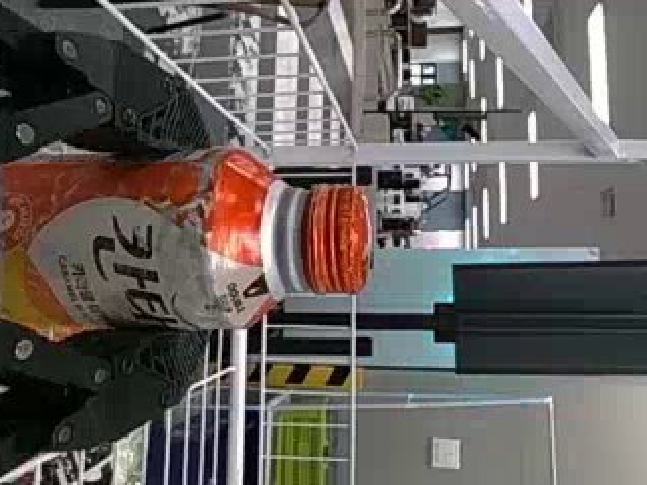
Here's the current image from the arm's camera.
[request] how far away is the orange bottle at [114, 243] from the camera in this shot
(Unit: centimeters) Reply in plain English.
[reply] 13.8 centimetres or so.
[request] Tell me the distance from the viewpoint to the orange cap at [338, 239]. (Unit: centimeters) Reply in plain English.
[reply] Its depth is about 13.5 centimetres.
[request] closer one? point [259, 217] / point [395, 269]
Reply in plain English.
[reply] I'd say point [259, 217].
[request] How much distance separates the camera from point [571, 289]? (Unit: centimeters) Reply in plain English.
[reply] The camera is 121.2 centimetres from point [571, 289].
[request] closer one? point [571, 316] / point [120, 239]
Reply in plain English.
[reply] Should be point [120, 239].
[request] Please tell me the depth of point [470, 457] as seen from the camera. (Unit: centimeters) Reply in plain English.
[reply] Point [470, 457] sits about 183.6 centimetres away.
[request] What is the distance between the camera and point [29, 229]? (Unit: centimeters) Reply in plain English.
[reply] 14.6 centimetres, roughly.
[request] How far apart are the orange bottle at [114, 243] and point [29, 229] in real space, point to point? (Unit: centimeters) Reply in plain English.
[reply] Looks like 3.0 centimetres.
